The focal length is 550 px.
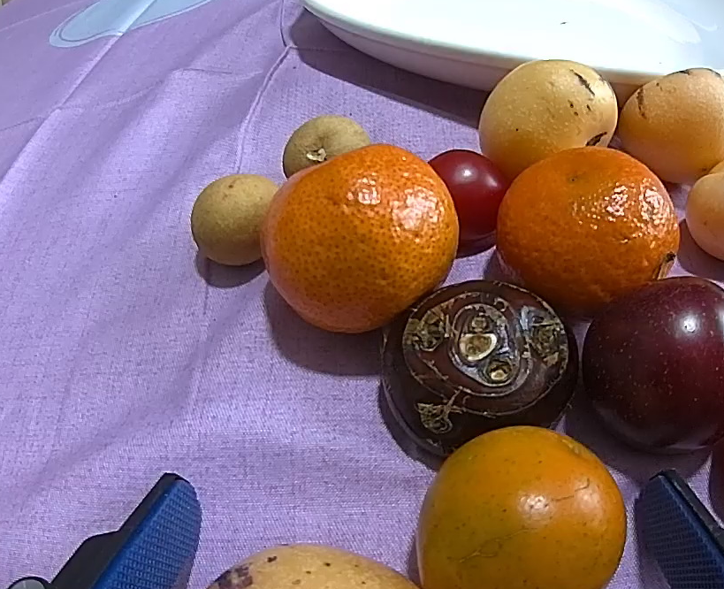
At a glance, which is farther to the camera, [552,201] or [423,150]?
[423,150]

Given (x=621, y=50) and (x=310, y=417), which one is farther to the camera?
(x=621, y=50)

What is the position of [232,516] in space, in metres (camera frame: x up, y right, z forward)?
(-0.050, -0.030, 0.114)

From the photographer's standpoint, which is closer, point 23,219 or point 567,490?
point 567,490

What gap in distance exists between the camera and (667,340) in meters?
0.093

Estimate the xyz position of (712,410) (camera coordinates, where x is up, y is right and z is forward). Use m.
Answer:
(-0.023, 0.069, 0.089)

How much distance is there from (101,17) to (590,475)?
457mm

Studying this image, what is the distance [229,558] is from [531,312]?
0.086 metres

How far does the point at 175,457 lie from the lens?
123 millimetres

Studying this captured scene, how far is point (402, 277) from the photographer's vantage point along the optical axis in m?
0.115

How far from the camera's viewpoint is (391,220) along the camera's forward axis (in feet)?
0.369

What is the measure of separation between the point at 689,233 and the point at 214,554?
0.548 feet

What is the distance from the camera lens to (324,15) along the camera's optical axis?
203mm

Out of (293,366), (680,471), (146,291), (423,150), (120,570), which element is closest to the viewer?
(120,570)

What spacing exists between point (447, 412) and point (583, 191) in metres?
0.059

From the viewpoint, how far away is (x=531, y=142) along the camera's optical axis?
14.2 cm

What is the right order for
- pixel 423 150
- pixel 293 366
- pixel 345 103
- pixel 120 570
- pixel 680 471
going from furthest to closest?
pixel 345 103
pixel 423 150
pixel 293 366
pixel 680 471
pixel 120 570

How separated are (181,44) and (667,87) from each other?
0.859 feet

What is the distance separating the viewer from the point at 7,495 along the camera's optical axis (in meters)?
0.118

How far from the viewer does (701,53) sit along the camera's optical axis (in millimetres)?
227

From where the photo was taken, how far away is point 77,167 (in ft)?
0.693

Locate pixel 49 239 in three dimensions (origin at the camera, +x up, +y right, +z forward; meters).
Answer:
(0.022, -0.120, 0.183)

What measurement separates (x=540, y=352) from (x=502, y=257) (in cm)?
3.0
